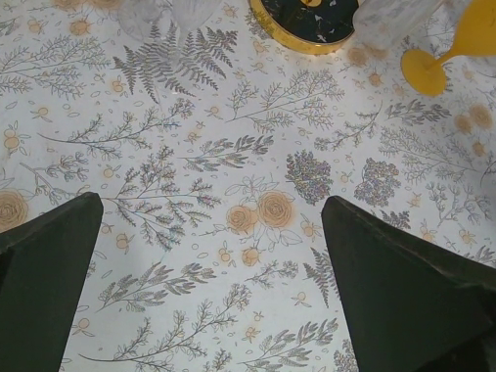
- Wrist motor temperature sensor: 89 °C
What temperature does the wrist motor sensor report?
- The wrist motor sensor reports a temperature of 89 °C.
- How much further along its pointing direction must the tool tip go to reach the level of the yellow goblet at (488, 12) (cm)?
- 29.6 cm
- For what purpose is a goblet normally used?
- A goblet is normally used for drinking beverages.
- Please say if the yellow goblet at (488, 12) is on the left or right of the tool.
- right
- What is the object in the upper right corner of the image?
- A yellow-orange goblet
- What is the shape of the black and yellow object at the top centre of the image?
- The object appears to be round.
